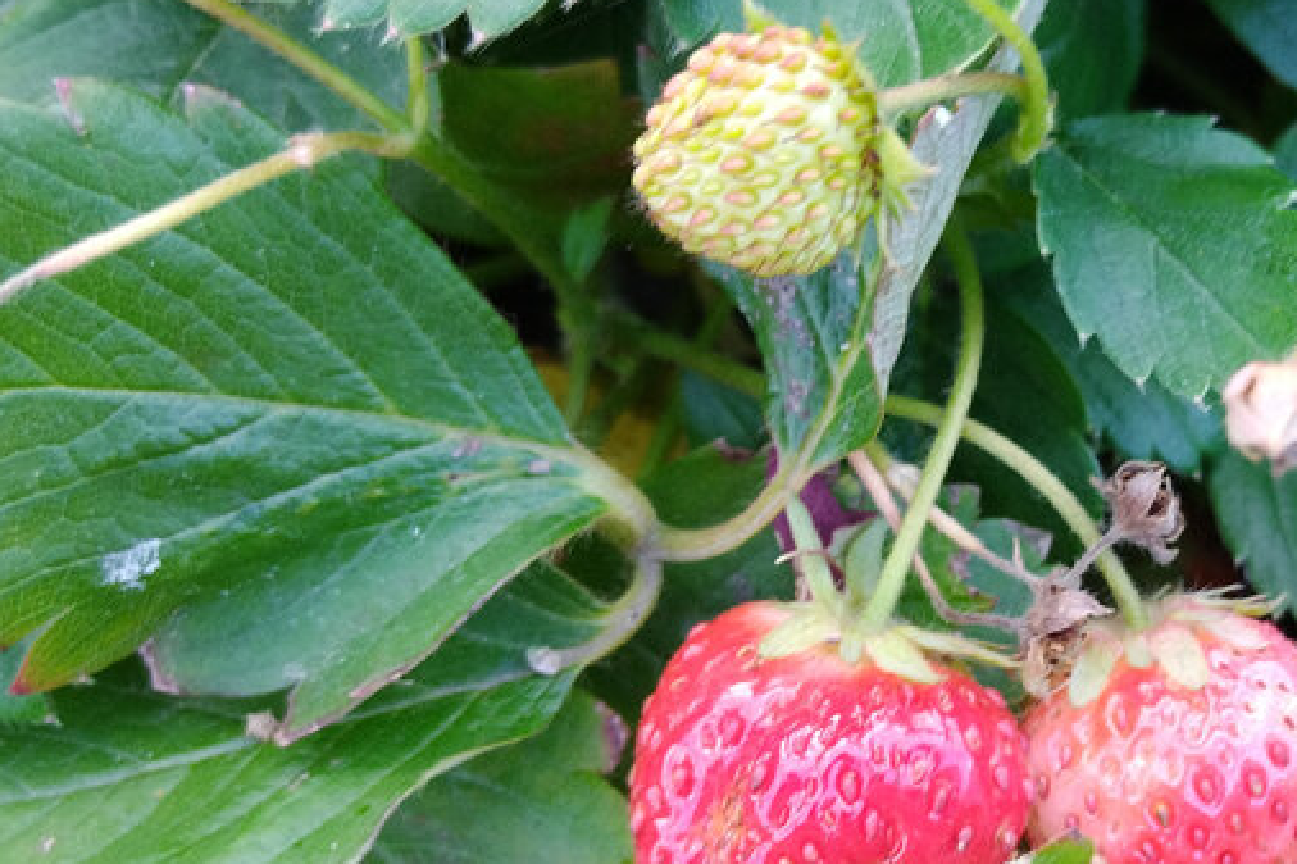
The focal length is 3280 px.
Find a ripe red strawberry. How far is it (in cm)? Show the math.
Position in the image: (811, 785)
Endpoints: (634, 844), (1011, 719)
Apparent span = sqrt((1011 - 634)^2 + (844 - 719)^2) = 397 px
Actual span ≈ 2.7 cm
Distance from the camera = focal length * actual span / apparent span = 3280 * 2.7 / 397 = 22.3 cm
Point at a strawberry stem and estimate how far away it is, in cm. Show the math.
Position in the image: (939, 442)
Endpoints: (880, 631), (970, 244)
Apparent span = sqrt((970 - 880)^2 + (631 - 244)^2) = 397 px
Actual span ≈ 2.7 cm
Distance from the camera = focal length * actual span / apparent span = 3280 * 2.7 / 397 = 22.3 cm
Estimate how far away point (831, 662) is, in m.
0.22
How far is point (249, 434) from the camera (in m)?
0.23
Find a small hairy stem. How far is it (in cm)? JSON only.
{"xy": [190, 206], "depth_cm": 21.7}
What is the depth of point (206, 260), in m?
0.23
